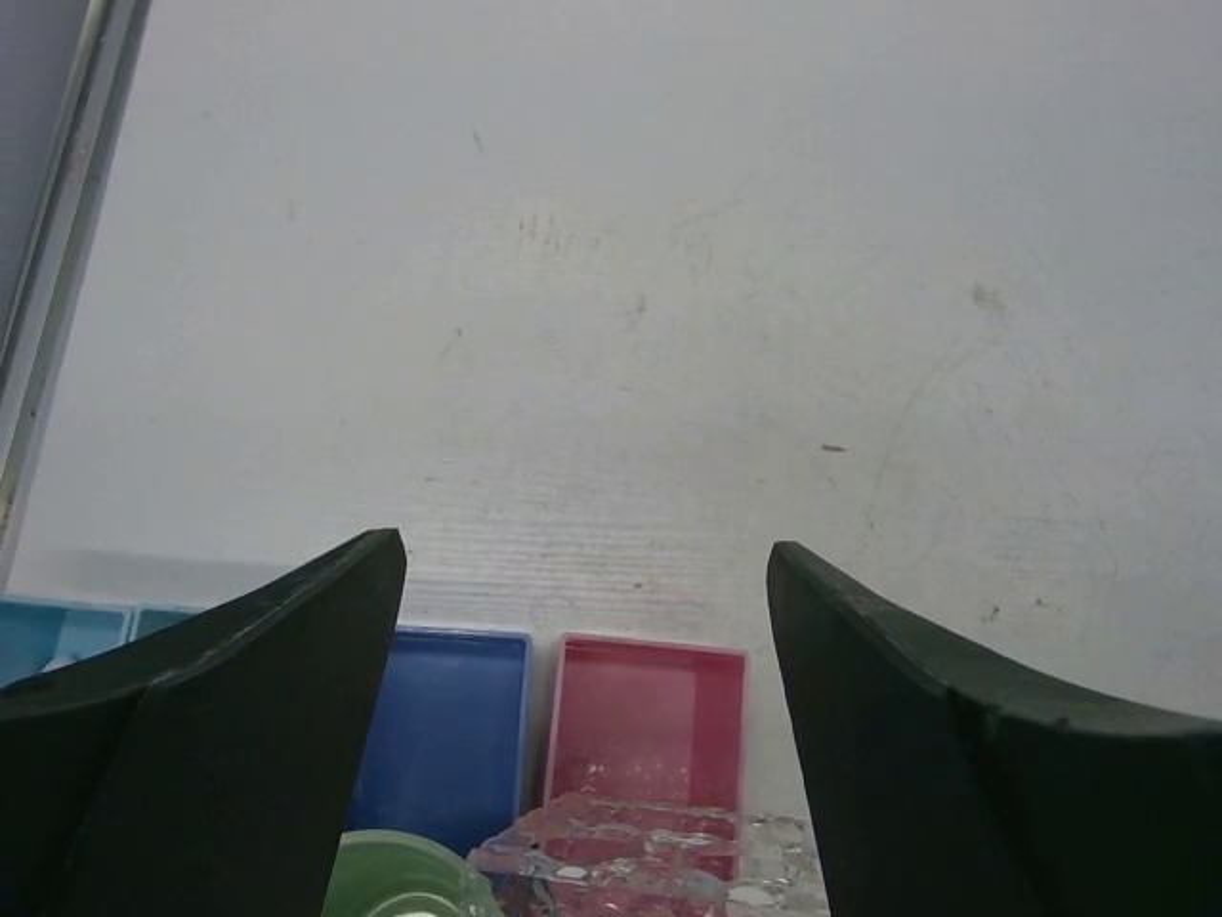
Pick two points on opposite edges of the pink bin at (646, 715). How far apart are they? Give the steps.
Actual size ≈ 8.5 cm
Edges: (552, 716), (741, 726)
Apparent size = √((741 − 552)² + (726 − 716)²) = 189 px
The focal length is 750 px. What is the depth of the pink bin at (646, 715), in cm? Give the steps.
Distance = focal length × actual size / apparent size = 750 × 8.5 / 189 = 33.7 cm
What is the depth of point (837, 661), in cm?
10.2
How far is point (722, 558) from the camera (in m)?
0.37
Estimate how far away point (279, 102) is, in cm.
41.4
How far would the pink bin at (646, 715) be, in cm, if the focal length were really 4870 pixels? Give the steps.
Distance = focal length × actual size / apparent size = 4870 × 8.5 / 189 = 219.0 cm
